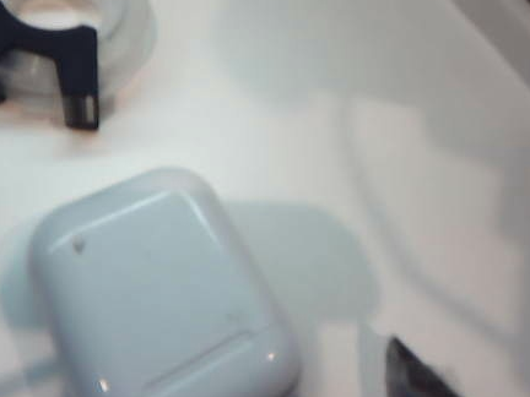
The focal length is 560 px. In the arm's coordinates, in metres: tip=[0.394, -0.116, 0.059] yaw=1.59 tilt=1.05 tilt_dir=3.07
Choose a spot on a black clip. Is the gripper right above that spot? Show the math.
Black clip: pixel (48, 44)
Going straight down, the gripper lands at: (163, 366)
Error right in the picture ≈ -0.032 m
Error up in the picture ≈ 0.069 m
Picture right, in the arm's axes = (cos(yaw), sin(yaw)) = (cos(1.59), sin(1.59)) = (-0.019, 1.000)
Picture up, in the arm's axes = (-sin(yaw), cos(yaw)) = (-1.000, -0.019)
Move = error right × picture right + error up × picture up = -0.032 × (-0.019, 1.000) + 0.069 × (-1.000, -0.019) = (-0.068, -0.033) m
New position = tip + move = (0.394, -0.116) + (-0.068, -0.033) = (0.326, -0.149) m
Length of the move = √((-0.068)² + (-0.033)²) = 0.076 m
Lined up (within 0.02 m)? 0.076 ≥ 0.02, so no
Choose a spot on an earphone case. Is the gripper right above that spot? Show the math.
Earphone case: pixel (161, 309)
Going straight down, the gripper lands at: (163, 366)
Error right in the picture ≈ -0.001 m
Error up in the picture ≈ 0.009 m
Picture right, in the arm's axes = (cos(yaw), sin(yaw)) = (cos(1.59), sin(1.59)) = (-0.019, 1.000)
Picture up, in the arm's axes = (-sin(yaw), cos(yaw)) = (-1.000, -0.019)
Move = error right × picture right + error up × picture up = -0.001 × (-0.019, 1.000) + 0.009 × (-1.000, -0.019) = (-0.009, -0.001) m
New position = tip + move = (0.394, -0.116) + (-0.009, -0.001) = (0.385, -0.117) m
Length of the move = √((-0.009)² + (-0.001)²) = 0.009 m
Lined up (within 0.02 m)? 0.009 < 0.02, so yes
